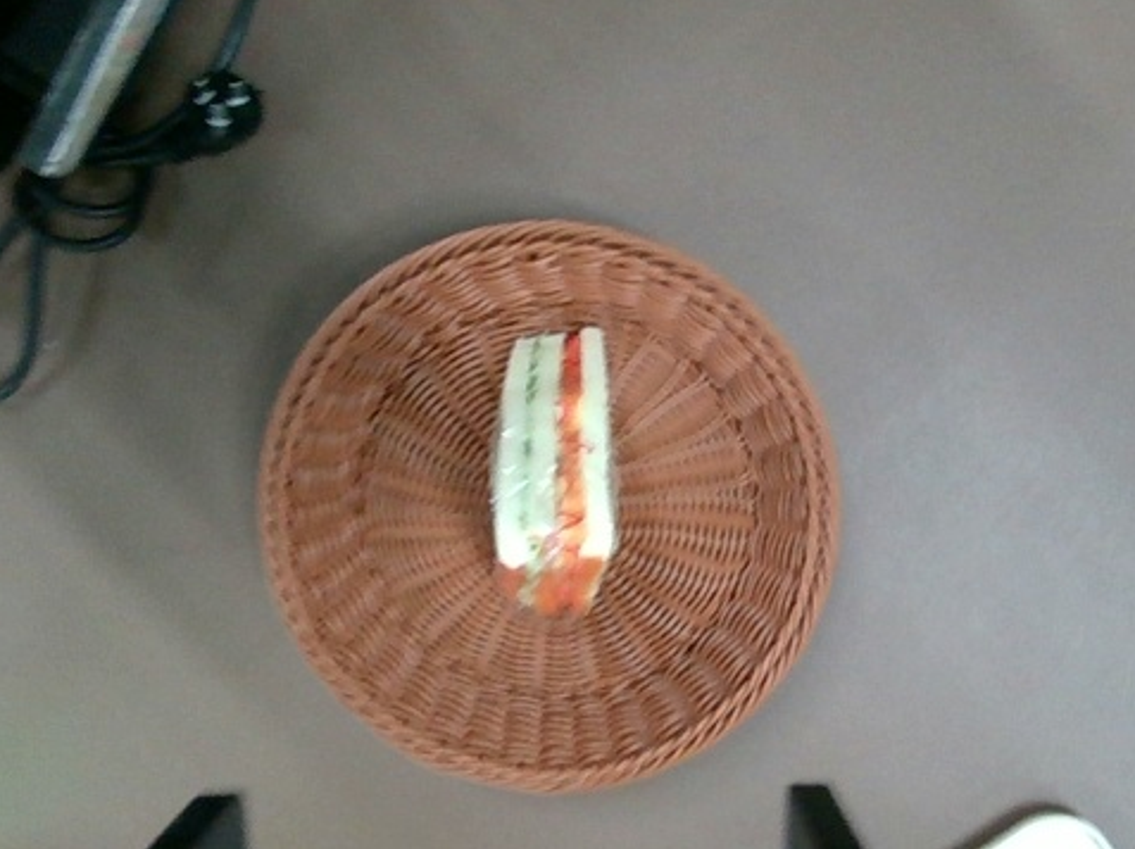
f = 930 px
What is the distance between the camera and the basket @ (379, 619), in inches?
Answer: The camera sees the basket @ (379, 619) at a depth of 20.2 in.
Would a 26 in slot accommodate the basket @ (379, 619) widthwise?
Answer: yep
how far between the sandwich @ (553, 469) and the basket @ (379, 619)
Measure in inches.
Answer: Measured in 3D, the distance from the sandwich @ (553, 469) to the basket @ (379, 619) is 6.6 in.
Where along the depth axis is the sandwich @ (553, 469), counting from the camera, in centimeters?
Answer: The camera is separated from the sandwich @ (553, 469) by 41.4 cm.
